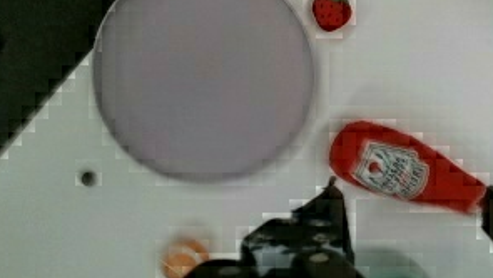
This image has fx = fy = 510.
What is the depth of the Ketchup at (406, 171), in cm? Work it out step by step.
Physical size: about 6.7 cm
Opposite edges: (396, 198), (418, 140)
Size in the image = sqrt((418 - 396)^2 + (198 - 140)^2) = 62 px
Distance from the camera = focal length * physical size / size in the image = 510 * 6.7 / 62 = 55.1 cm
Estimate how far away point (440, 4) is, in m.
0.592
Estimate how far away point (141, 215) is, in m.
0.570
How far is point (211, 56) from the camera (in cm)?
56.0
